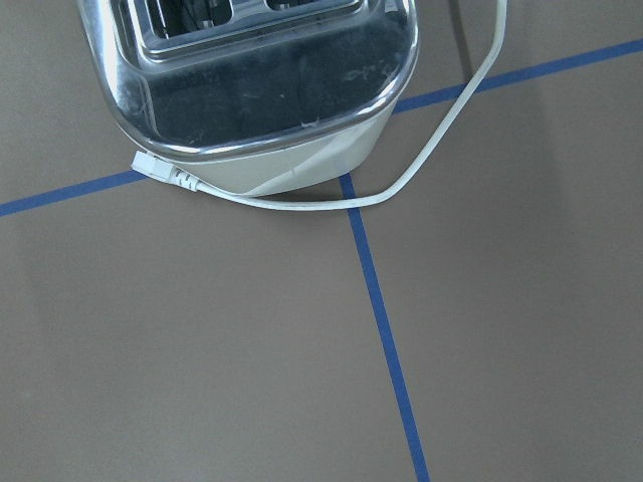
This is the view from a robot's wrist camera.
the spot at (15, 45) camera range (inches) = 15.6
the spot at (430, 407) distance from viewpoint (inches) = 15.5
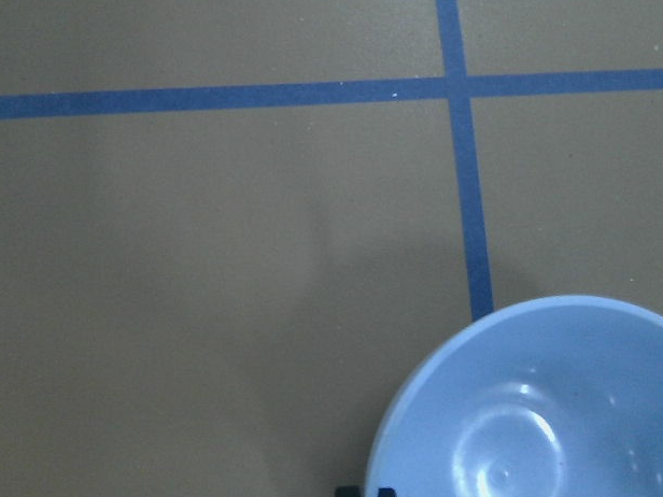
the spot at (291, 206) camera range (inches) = 8.2
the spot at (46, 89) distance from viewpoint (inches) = 8.1
